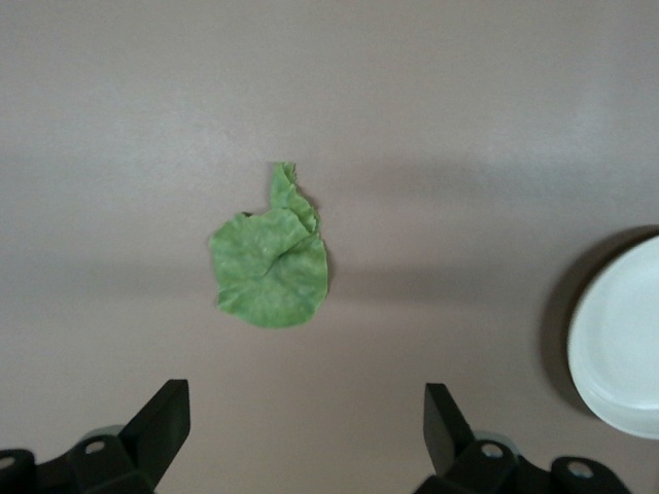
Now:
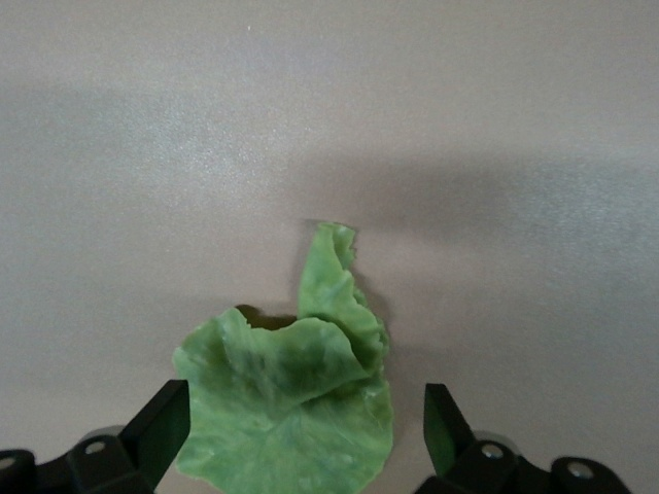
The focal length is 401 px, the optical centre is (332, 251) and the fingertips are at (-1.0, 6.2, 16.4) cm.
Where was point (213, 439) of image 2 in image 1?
[235, 288]
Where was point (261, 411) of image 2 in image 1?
[258, 264]
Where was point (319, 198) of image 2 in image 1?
[274, 150]
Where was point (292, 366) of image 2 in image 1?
[271, 236]
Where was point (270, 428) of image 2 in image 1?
[264, 273]
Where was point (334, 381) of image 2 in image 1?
[293, 241]
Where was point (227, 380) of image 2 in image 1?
[238, 251]
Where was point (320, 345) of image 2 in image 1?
[283, 221]
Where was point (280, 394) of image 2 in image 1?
[267, 253]
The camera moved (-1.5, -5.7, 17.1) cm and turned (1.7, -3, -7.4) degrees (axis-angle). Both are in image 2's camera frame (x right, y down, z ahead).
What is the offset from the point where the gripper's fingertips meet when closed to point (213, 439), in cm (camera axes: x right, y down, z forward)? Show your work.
Same point in image 1: (235, 288)
Lens distortion: small
Without the rotation = (235, 288) rotated by (-1.7, 3, 7.4) degrees = (252, 288)
Disparity in y = 288 - 439 = -151 px
Pixels from centre = 288 - 251 = 37 px
Depth = (focal length * move down - pixels from centre * move ahead) / disparity = (401 * (-5.7) - 37 * 17.1) / (-151) = (-2285.7 - 632.7) / (-151) = -2918.4 / (-151) = 19.3 cm
Right of the camera: about -5.8 cm
Down from the camera: about 9.2 cm
Offset = (right, down, depth) - fingertips = (-5.8, 9.2, 19.3) - (-1.0, 6.2, 16.4) = (-4.8, 3.0, 2.9) cm
Between the fingers? no
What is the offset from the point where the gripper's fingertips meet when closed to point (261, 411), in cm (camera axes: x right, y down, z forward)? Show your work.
Same point in image 1: (258, 264)
Lens distortion: small
Without the rotation = (258, 264) rotated by (-1.7, 3, 7.4) degrees = (278, 268)
Disparity in y = 268 - 411 = -143 px
Pixels from centre = 268 - 251 = 17 px
Depth = (focal length * move down - pixels from centre * move ahead) / disparity = (401 * (-5.7) - 17 * 17.1) / (-143) = (-2285.7 - 290.7) / (-143) = -2576.4 / (-143) = 18.0 cm
Right of the camera = (x - centre x) * depth / focal length = (261 - 332) * 18.0 / 401 = -3.2 cm
Down from the camera = (y - centre y) * depth / focal length = (411 - 251) * 18.0 / 401 = 7.2 cm
Offset = (right, down, depth) - fingertips = (-3.2, 7.2, 18.0) - (-1.0, 6.2, 16.4) = (-2.2, 1.0, 1.6) cm
Between the fingers? maybe
